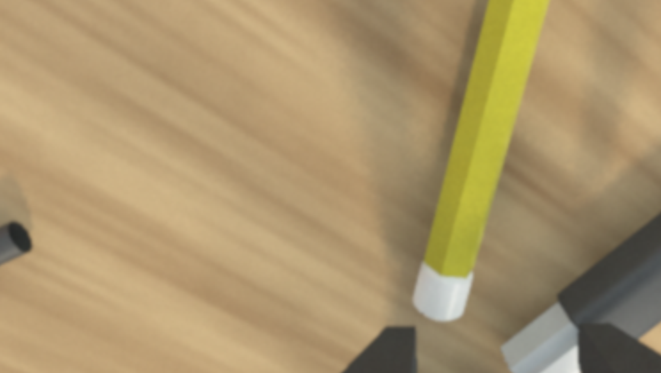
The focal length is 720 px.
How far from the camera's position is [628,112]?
0.123 meters

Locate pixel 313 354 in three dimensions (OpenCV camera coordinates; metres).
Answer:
(-0.003, 0.032, 0.140)

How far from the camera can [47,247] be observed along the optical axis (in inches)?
4.97

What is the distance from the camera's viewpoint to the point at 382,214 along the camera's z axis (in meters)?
0.128

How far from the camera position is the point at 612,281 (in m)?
0.127

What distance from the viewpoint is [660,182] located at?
12.9 centimetres

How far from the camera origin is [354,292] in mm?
134

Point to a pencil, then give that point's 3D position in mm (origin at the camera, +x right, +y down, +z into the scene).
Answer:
[509, 39], at (27, -22, 107)

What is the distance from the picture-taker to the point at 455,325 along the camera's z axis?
0.140 meters

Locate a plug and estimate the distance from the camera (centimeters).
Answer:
(633, 285), 12.4 centimeters

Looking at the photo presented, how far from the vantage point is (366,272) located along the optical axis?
0.436 feet
